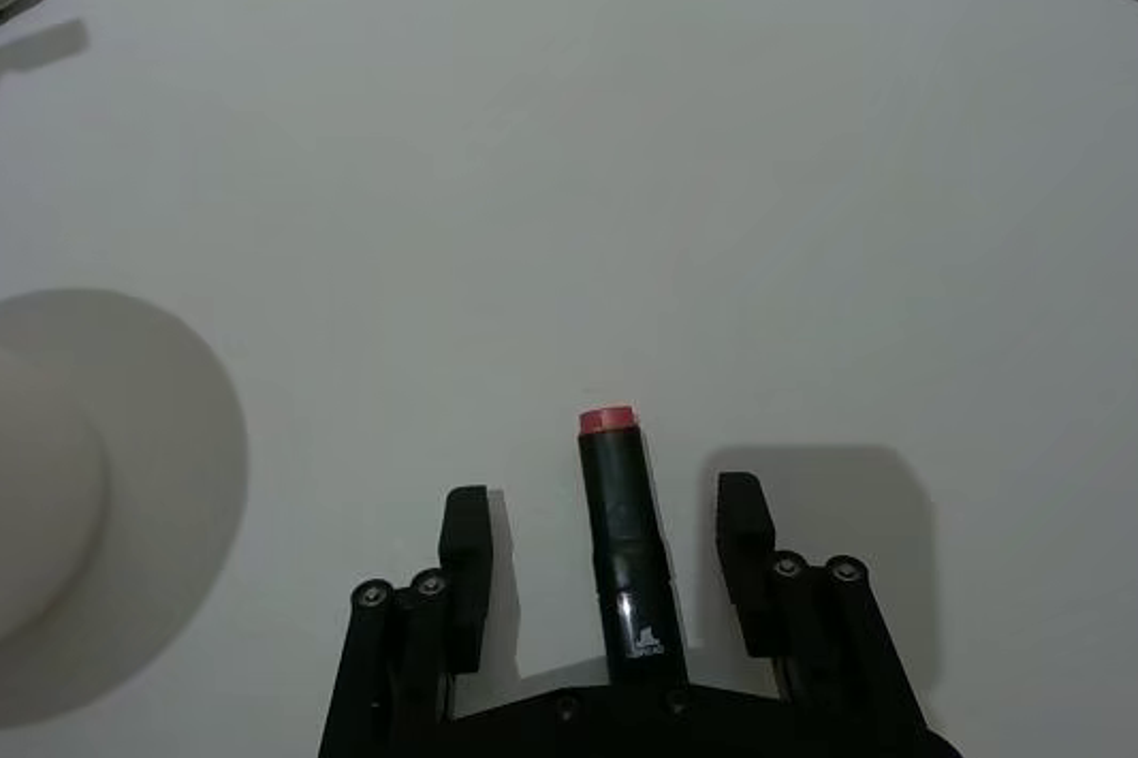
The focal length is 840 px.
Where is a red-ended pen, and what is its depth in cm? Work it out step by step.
Location: (624, 562)
Opposite edges: (593, 553), (665, 543)
Size in the image = √((665 - 593)² + (553 - 543)²) = 73 px
Physical size ≈ 1.5 cm
Distance = focal length · physical size / size in the image = 840 · 1.5 / 73 = 17.3 cm
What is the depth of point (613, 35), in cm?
23.5
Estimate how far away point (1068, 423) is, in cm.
20.0
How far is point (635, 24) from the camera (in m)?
0.235
